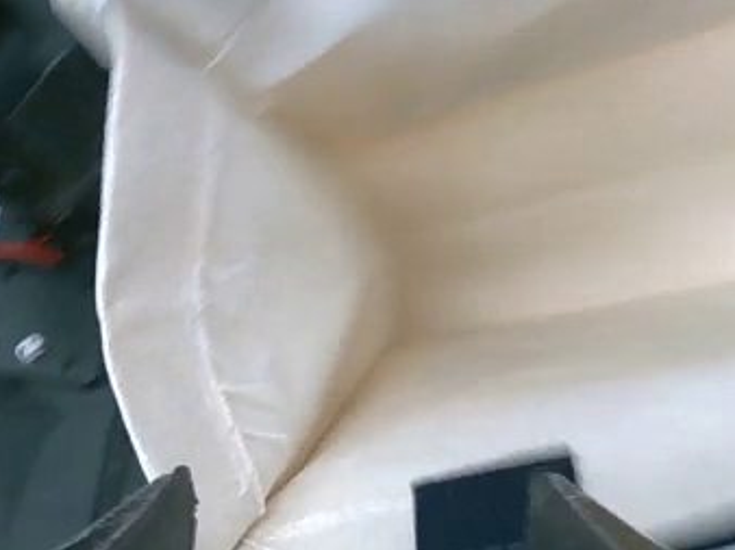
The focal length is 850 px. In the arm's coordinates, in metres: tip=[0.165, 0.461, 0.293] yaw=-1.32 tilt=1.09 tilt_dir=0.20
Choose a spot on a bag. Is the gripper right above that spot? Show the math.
Bag: pixel (681, 194)
Where the gripper would land: (315, 546)
Error right in the picture ≈ 0.135 m
Error up in the picture ≈ 0.127 m
Picture right, in the arm's axes = (cos(yaw), sin(yaw)) = (cos(-1.32), sin(-1.32)) = (0.248, -0.969)
Picture up, in the arm's axes = (-sin(yaw), cos(yaw)) = (0.969, 0.248)
Move = error right × picture right + error up × picture up = 0.135 × (0.248, -0.969) + 0.127 × (0.969, 0.248) = (0.157, -0.099) m
Goal = tip + move = (0.165, 0.461) + (0.157, -0.099) = (0.322, 0.362) m
Distance to move = √(0.157² + (-0.099)²) = 0.186 m
Lined up (within 0.02 m)? 0.186 ≥ 0.02, so no
